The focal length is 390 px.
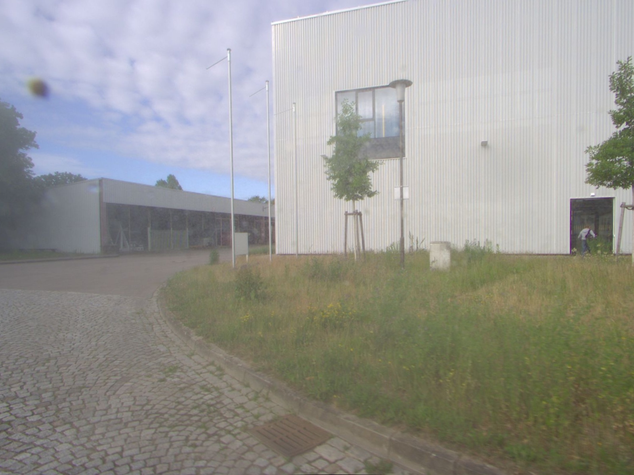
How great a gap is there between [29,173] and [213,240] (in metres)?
17.5

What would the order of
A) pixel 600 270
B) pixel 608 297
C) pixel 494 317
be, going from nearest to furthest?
pixel 494 317 < pixel 608 297 < pixel 600 270

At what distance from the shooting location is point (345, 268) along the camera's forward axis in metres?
11.4

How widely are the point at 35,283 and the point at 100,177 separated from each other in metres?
20.1

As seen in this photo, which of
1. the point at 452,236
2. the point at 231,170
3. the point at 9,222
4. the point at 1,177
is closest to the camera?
the point at 231,170

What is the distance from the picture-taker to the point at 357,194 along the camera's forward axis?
47.1ft

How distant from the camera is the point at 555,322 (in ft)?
18.5

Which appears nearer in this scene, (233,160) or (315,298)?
(315,298)

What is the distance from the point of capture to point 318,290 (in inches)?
346

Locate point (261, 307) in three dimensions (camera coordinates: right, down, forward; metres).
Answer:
(-0.96, 1.16, 6.75)

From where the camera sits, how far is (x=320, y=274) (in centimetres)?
1052

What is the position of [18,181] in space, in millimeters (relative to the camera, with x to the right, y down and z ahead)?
(-21943, -3972, 29665)

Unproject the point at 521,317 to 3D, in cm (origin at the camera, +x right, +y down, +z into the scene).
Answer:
(336, 127, 624)

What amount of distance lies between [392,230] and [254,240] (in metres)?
36.6

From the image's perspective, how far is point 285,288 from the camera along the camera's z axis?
9206 mm

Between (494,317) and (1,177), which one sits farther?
(1,177)

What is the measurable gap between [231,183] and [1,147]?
20.8 m

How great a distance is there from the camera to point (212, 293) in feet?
27.3

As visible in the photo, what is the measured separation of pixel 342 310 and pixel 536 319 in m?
3.01

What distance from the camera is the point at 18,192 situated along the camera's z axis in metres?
29.5

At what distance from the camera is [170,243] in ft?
123

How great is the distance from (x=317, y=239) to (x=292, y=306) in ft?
56.6

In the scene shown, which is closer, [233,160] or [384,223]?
[233,160]
